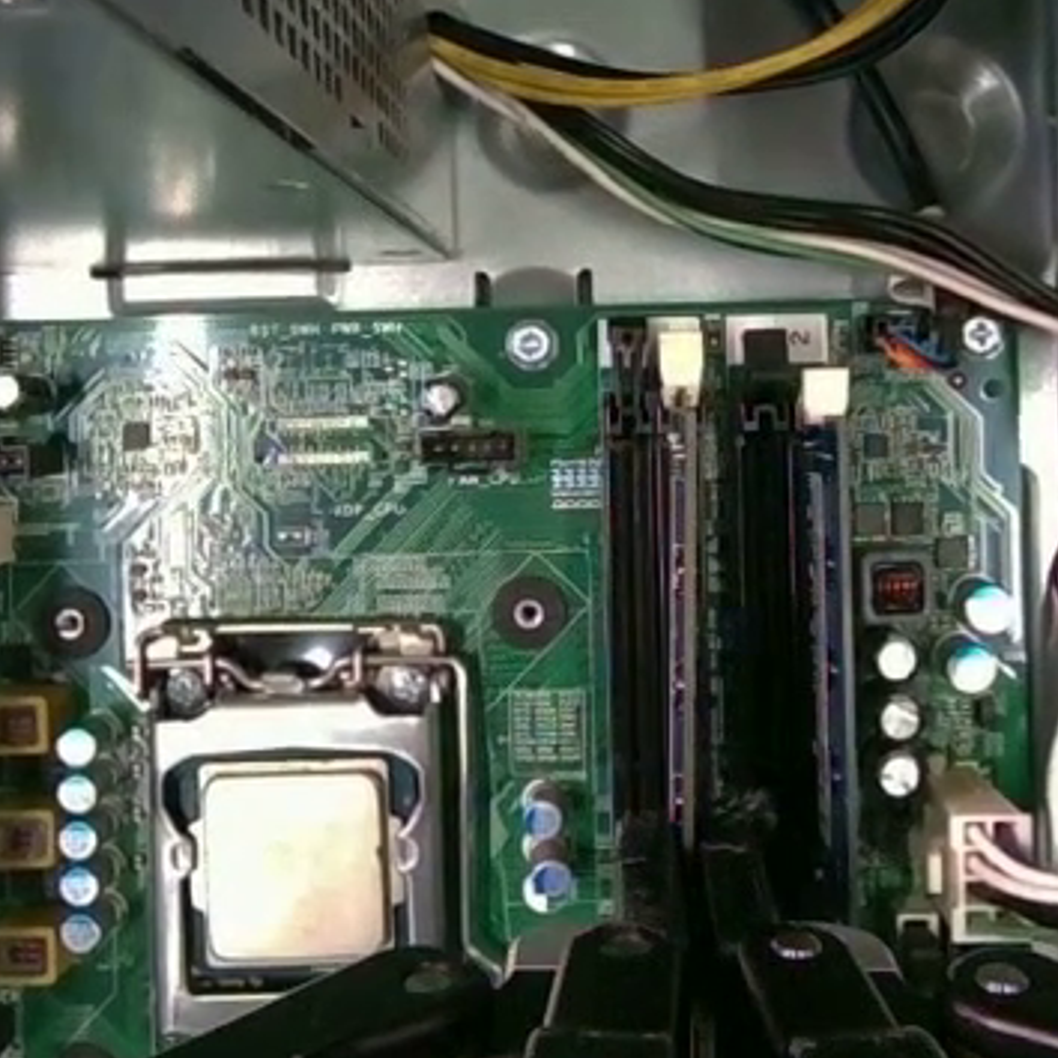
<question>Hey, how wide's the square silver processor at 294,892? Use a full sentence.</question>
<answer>Width-wise, the square silver processor at 294,892 comes in at 31 millimetres.</answer>
